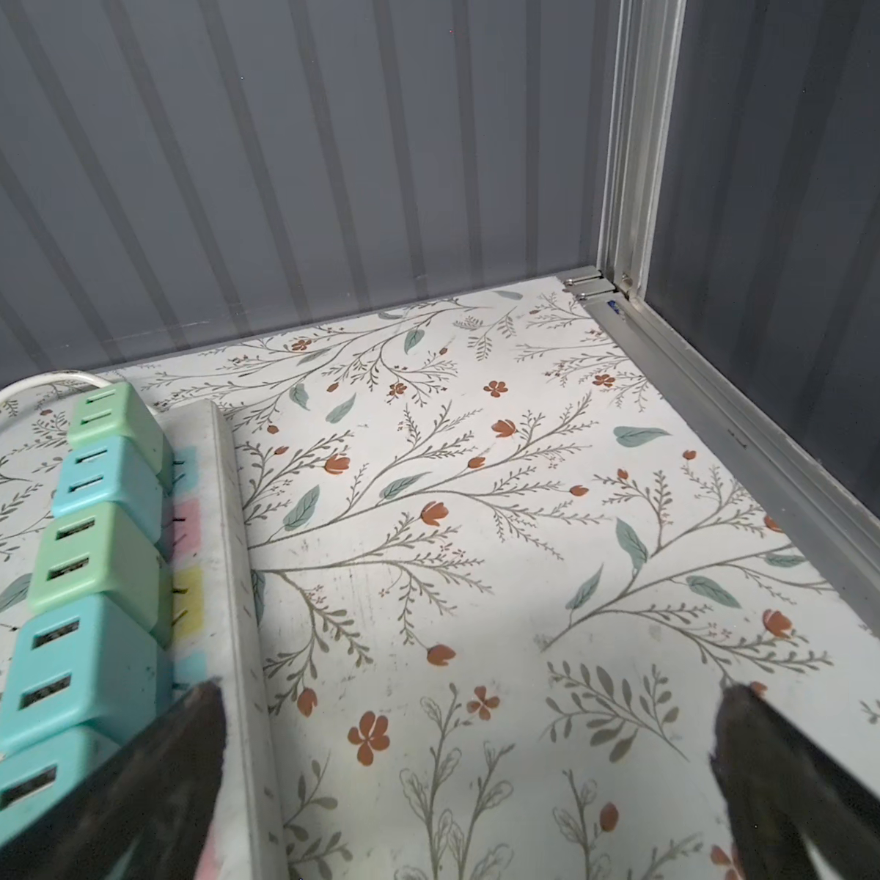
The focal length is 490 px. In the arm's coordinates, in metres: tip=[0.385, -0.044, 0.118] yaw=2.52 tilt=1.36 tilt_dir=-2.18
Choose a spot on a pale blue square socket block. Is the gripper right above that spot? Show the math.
Pale blue square socket block: pixel (89, 667)
Going straight down, the gripper lands at: (488, 867)
Gap right in the picture ≈ -0.111 m
Gap up in the picture ≈ 0.029 m
Picture right, in the arm's axes = (cos(yaw), sin(yaw)) = (cos(2.52), sin(2.52)) = (-0.813, 0.582)
Picture up, in the arm's axes = (-sin(yaw), cos(yaw)) = (-0.582, -0.813)
Move = gap right × picture right + gap up × picture up = -0.111 × (-0.813, 0.582) + 0.029 × (-0.582, -0.813) = (0.073, -0.088) m
New position = tip + move = (0.385, -0.044) + (0.073, -0.088) = (0.458, -0.132) m
Length of the move = √(0.073² + (-0.088)²) = 0.114 m
Lined up (within 0.02 m)? 0.114 ≥ 0.02, so no
